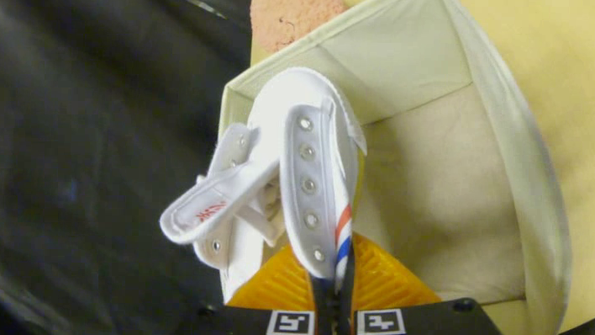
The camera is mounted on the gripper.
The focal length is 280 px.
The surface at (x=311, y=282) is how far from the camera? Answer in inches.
4.0 in.

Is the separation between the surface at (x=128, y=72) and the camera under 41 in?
Yes.

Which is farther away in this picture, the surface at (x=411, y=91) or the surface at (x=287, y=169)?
The surface at (x=411, y=91).

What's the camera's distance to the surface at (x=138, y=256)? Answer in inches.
16.2 in.

